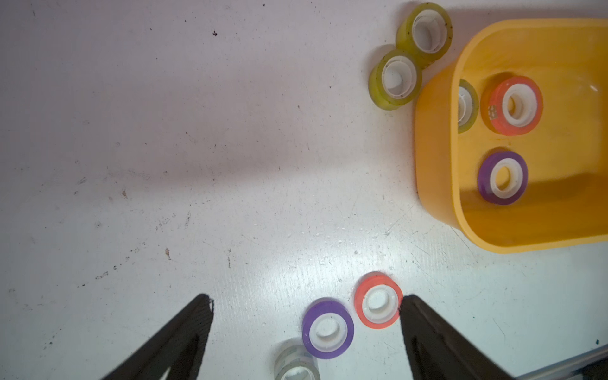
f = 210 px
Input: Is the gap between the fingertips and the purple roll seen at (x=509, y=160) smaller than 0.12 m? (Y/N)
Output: N
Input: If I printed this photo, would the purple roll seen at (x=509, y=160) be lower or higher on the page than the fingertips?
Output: higher
